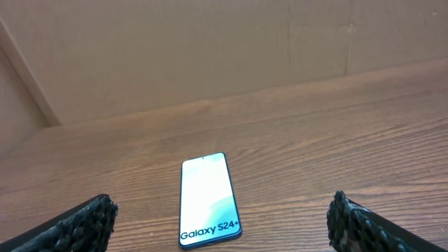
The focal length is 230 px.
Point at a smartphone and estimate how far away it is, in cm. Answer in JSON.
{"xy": [208, 219], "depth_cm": 28.2}
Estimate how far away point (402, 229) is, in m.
0.067
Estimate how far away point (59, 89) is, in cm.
61.6
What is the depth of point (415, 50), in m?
0.574
